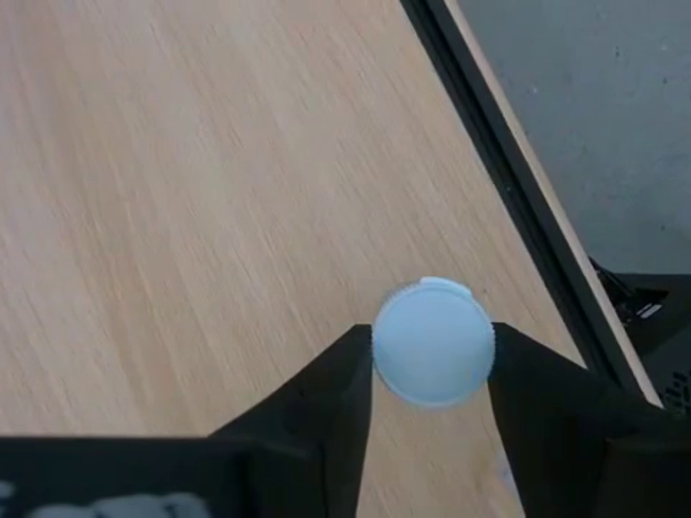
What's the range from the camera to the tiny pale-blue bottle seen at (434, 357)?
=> Looks like 9.4 centimetres.
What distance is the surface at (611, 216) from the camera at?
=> 95.9 centimetres or so.
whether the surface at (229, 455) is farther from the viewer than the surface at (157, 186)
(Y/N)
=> N
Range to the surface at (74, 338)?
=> Estimated at 16.6 centimetres.
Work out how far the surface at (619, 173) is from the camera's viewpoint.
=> It's about 96.0 centimetres away.
